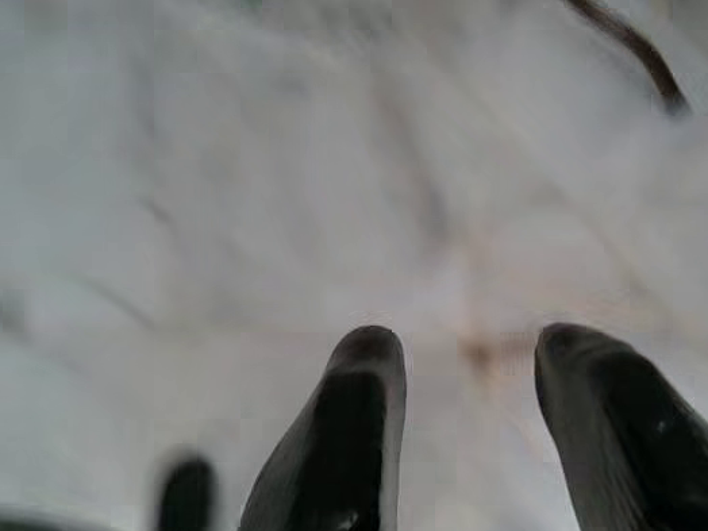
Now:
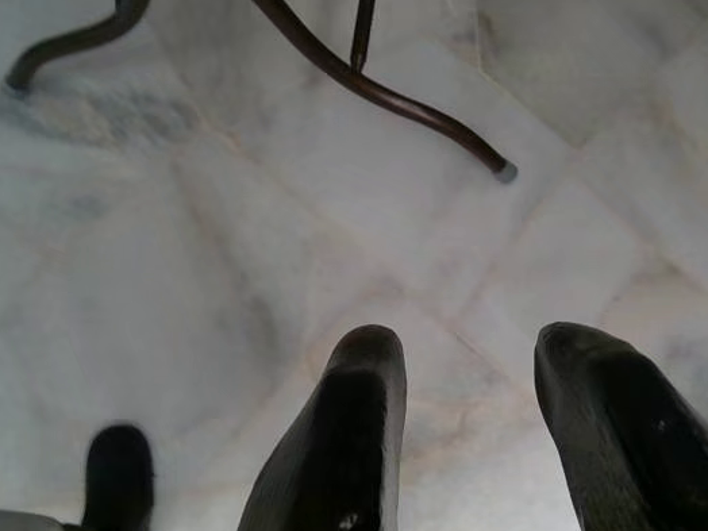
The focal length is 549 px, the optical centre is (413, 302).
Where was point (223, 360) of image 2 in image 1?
[391, 229]
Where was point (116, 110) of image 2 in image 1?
[332, 10]
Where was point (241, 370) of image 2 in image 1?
[405, 241]
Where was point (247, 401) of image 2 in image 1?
[407, 268]
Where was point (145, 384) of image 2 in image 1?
[322, 238]
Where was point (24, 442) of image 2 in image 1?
[217, 268]
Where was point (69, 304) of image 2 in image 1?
[269, 163]
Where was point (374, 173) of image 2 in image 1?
[548, 93]
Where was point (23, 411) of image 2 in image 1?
[220, 243]
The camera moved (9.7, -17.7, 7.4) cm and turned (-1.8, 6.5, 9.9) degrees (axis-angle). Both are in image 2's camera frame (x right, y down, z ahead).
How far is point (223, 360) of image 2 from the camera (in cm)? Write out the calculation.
Match in image 1: (391, 229)
Lens distortion: small
Without the rotation = (391, 229) rotated by (1.8, -6.5, -9.9) degrees = (314, 221)
Parallax in y = 221 - 360 = -139 px
Pixels from centre = 221 - 302 = -81 px
Depth = (focal length * move down - pixels from centre * move ahead) / parallax = (549 * (-17.7) - (-81) * 7.4) / (-139) = (-9717.3 - (-599.4)) / (-139) = -9117.9 / (-139) = 65.6 cm
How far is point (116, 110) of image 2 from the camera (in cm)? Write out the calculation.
Match in image 1: (332, 10)
Lens distortion: small
Without the rotation = (332, 10) rotated by (1.8, -6.5, -9.9) degrees = (212, 3)
Parallax in y = 3 - 110 = -107 px
Pixels from centre = 3 - 302 = -299 px
Depth = (focal length * move down - pixels from centre * move ahead) / parallax = (549 * (-17.7) - (-299) * 7.4) / (-107) = (-9717.3 - (-2212.6)) / (-107) = -7504.7 / (-107) = 70.1 cm
